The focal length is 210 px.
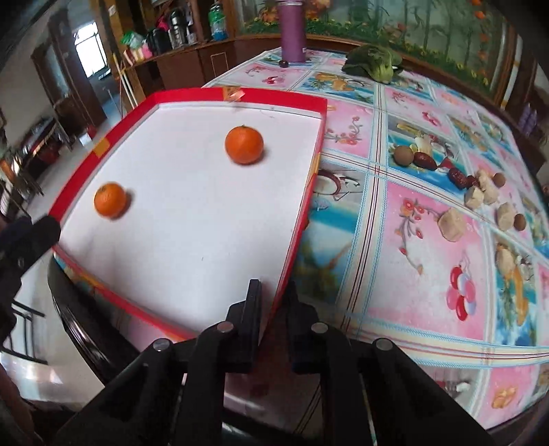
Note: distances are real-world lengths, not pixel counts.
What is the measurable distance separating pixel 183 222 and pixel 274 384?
0.131 meters

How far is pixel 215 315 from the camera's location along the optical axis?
0.394ft

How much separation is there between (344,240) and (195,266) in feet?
0.347

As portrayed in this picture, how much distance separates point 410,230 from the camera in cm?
14.6

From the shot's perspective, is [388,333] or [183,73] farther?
[183,73]

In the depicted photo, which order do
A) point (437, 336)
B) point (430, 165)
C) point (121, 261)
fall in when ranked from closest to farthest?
point (437, 336)
point (121, 261)
point (430, 165)

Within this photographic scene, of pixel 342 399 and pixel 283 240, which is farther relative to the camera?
pixel 283 240

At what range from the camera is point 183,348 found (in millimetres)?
68

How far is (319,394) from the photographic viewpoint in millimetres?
94

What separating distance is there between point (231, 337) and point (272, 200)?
11.1 cm

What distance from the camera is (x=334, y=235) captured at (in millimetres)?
148

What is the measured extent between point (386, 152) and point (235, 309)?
21.4 cm

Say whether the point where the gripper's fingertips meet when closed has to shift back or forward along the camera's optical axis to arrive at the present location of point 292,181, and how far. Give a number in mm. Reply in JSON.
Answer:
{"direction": "forward", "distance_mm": 42}

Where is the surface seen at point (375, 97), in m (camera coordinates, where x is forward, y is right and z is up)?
(0.271, 0.173, 0.225)

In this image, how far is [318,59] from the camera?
402 millimetres

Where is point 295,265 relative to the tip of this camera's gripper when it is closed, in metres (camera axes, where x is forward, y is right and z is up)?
(0.009, 0.014, 0.014)

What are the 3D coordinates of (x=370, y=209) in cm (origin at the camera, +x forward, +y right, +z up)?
(15.8, 7.9, 1.8)

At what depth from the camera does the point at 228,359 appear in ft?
0.210

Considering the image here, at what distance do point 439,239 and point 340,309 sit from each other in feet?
0.361

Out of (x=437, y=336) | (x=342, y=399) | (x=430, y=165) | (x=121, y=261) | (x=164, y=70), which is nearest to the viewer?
(x=342, y=399)

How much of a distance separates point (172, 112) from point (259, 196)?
217 mm

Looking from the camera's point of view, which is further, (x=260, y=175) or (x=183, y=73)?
(x=183, y=73)

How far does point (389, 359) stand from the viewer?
5.6cm

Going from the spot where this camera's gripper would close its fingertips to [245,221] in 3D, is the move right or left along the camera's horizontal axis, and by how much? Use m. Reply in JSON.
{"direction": "left", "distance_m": 0.020}

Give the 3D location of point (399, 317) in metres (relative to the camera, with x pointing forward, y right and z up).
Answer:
(0.113, 0.084, -0.056)

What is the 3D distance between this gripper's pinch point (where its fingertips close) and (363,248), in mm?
70

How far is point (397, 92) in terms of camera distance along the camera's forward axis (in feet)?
0.968
